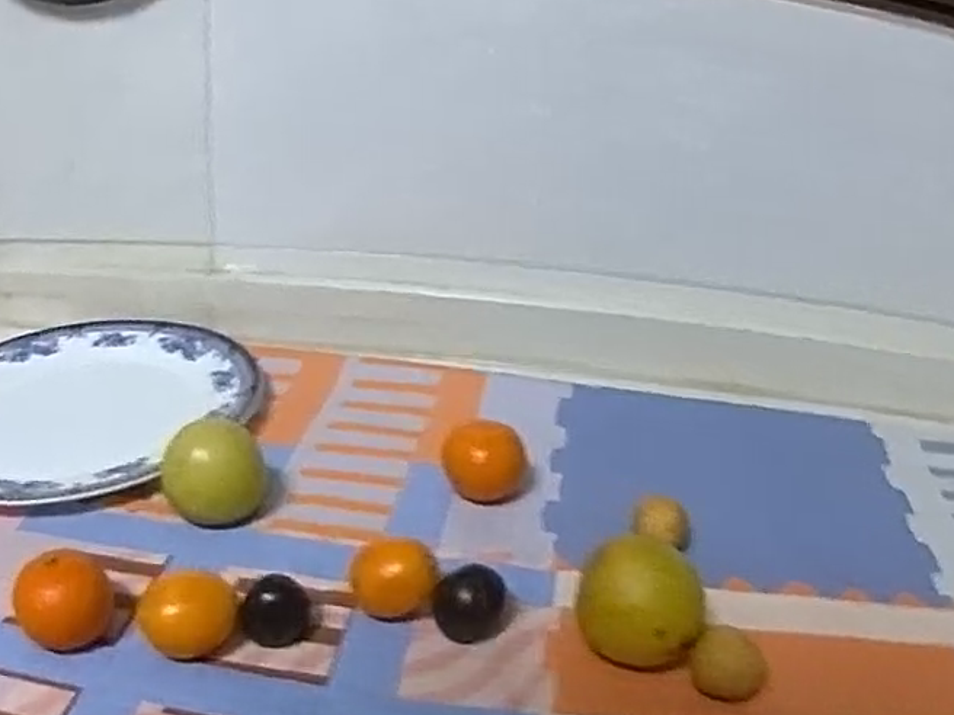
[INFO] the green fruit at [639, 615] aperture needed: 5 centimeters.
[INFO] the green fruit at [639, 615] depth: 31 centimeters.
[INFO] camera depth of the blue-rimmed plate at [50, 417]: 48 centimeters.
